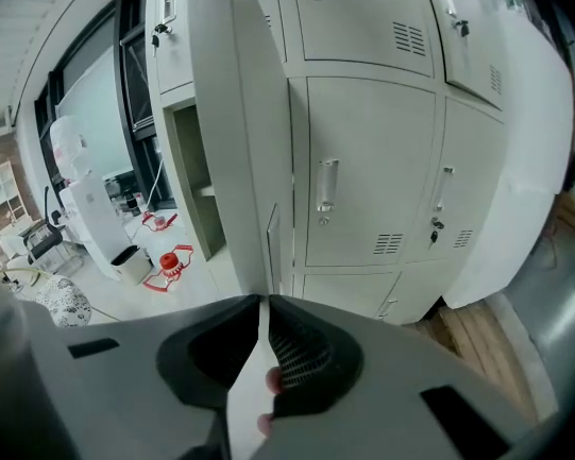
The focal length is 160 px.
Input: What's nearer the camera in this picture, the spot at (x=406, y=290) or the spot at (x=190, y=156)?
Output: The spot at (x=190, y=156).
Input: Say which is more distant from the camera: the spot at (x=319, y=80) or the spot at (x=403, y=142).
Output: The spot at (x=403, y=142).
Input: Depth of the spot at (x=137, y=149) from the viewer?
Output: 86.1 centimeters.
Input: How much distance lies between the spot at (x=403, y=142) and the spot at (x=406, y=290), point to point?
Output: 47.2 centimeters.
